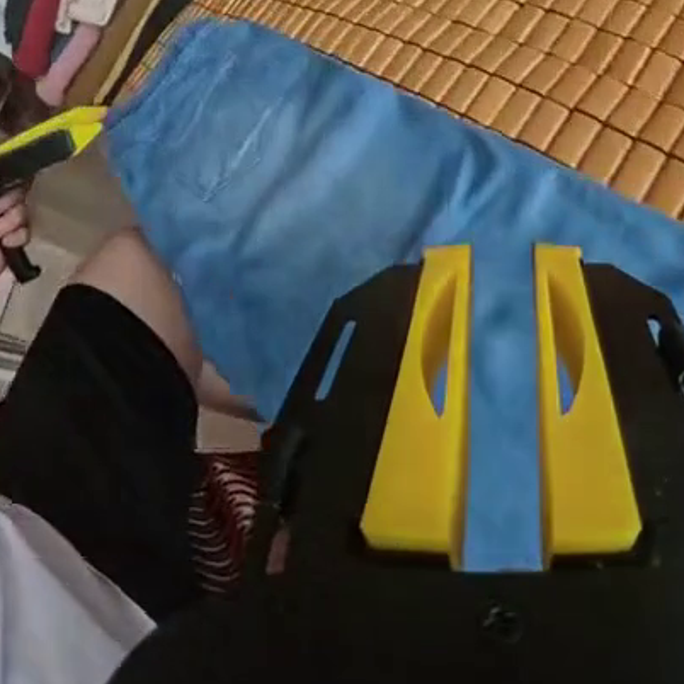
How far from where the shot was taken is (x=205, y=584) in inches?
14.88

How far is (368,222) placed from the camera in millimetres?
320

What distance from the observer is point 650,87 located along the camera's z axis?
22.8 centimetres

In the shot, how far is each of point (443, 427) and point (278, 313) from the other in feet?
0.939

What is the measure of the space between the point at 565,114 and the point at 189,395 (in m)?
0.412

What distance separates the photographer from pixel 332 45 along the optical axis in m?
0.391

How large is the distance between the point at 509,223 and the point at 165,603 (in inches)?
14.33

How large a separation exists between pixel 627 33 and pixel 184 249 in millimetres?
394

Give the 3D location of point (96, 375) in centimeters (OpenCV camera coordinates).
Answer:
(-21.8, 3.5, 41.3)

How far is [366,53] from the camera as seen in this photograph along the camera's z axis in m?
0.365

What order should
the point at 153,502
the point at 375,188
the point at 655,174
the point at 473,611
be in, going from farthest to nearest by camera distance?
the point at 153,502, the point at 375,188, the point at 655,174, the point at 473,611

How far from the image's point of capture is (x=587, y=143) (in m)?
0.250

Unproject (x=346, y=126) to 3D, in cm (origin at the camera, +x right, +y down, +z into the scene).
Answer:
(-0.3, -15.8, 33.8)

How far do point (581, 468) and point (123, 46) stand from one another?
78.5cm

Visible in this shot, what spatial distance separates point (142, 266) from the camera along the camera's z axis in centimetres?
50.3

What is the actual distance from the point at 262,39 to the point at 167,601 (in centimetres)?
46.9

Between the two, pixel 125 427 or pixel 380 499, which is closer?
pixel 380 499

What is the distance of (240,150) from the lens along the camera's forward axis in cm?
38.9

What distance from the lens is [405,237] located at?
30.3 cm

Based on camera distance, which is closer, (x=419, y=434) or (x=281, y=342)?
(x=419, y=434)

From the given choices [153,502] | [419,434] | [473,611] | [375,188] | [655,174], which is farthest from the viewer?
[153,502]

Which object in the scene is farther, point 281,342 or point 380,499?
point 281,342

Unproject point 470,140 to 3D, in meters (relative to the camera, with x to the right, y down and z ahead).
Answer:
(0.078, -0.129, 0.281)
